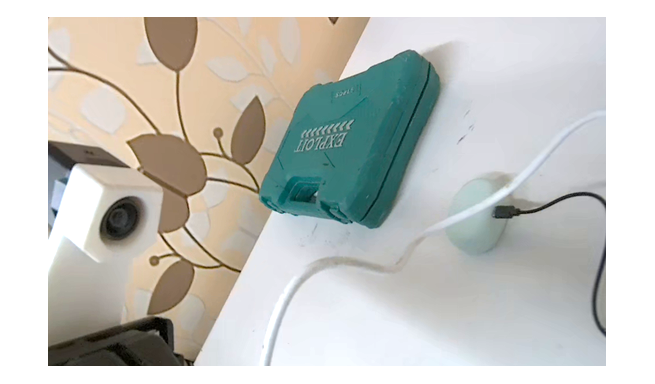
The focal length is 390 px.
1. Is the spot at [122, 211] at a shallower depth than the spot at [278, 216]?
yes
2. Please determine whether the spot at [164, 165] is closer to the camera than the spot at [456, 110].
no
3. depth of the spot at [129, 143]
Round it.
59 cm
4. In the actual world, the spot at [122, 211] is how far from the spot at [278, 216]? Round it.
50 cm
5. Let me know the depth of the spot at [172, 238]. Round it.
63 cm
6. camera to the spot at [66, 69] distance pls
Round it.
53 cm
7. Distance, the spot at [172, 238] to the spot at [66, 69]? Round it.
28 cm
